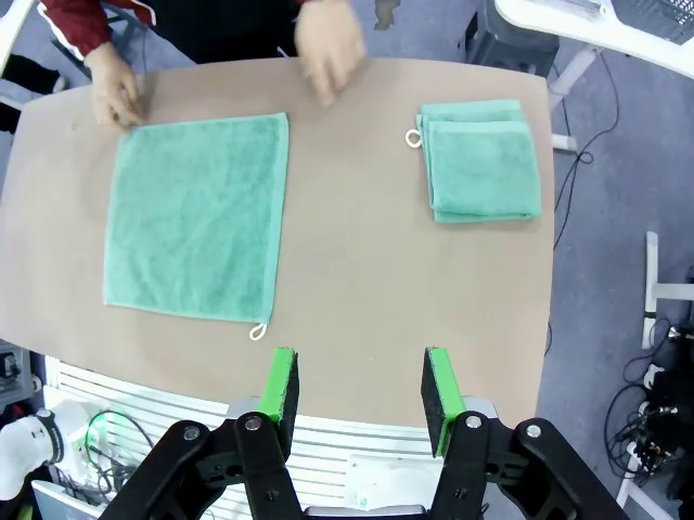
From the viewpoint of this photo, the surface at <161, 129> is 2.1 ft away.
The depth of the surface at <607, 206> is 4.5 ft.
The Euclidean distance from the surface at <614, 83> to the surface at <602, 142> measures 1.1 ft.
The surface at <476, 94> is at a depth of 1.9 ft.
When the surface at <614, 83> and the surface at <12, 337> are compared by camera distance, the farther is the surface at <614, 83>.
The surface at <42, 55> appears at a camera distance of 5.2 ft.
